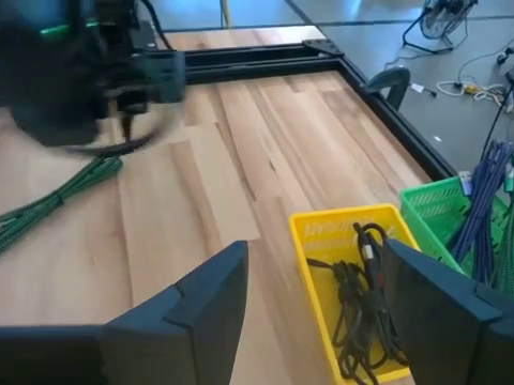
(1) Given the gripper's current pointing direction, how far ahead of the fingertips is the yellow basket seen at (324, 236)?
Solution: around 0.219m
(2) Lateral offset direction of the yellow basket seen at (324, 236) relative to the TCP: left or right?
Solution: right
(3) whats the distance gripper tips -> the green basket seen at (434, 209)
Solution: around 0.330m
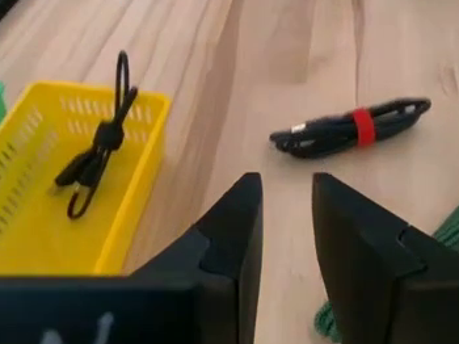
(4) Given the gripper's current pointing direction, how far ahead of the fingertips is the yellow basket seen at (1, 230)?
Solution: around 0.155m
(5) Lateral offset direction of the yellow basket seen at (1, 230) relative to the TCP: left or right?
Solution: left
